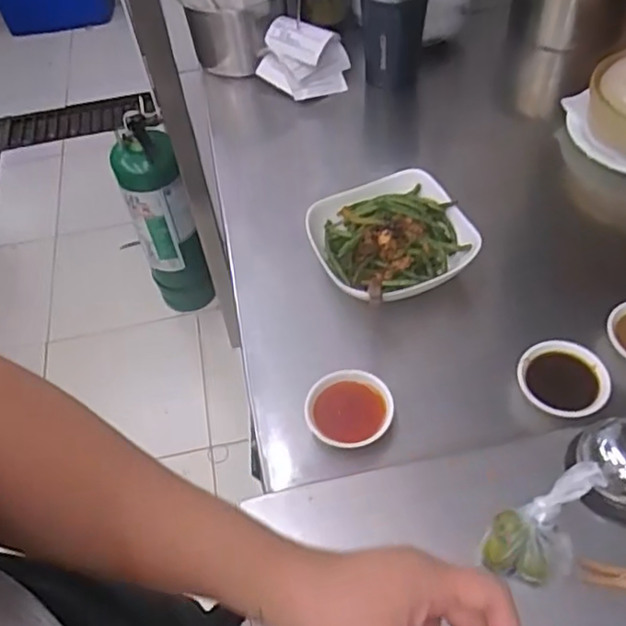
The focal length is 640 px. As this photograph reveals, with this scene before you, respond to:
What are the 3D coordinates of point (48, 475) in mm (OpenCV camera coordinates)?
(-136, 84, 328)

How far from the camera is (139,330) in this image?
5.684ft

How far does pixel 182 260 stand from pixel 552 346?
94.8 cm

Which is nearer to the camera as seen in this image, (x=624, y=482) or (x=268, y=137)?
(x=624, y=482)

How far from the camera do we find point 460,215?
2.063ft

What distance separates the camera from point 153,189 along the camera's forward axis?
46.77 inches

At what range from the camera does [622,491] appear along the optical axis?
0.47 m

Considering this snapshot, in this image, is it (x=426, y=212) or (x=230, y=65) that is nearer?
(x=426, y=212)

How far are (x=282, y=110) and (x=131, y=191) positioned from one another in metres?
0.41

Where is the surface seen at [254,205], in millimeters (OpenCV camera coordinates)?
(-100, -184, 1089)

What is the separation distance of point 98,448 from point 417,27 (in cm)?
67.8

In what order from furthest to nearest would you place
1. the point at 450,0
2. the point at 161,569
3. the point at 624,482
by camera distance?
the point at 450,0
the point at 624,482
the point at 161,569

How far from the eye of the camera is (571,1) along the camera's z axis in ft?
2.75

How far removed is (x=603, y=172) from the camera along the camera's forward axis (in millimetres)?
723

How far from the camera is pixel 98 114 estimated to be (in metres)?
2.27

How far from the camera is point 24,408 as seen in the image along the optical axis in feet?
1.08

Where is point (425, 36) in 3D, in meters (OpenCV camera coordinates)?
(0.151, -0.370, 0.849)

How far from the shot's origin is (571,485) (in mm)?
441

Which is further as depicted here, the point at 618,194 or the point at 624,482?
the point at 618,194

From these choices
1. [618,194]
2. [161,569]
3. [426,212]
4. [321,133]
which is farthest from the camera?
[321,133]

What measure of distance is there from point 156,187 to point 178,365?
0.67 meters

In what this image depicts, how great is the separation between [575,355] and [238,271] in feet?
2.39

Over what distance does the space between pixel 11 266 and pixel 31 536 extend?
182.7 cm
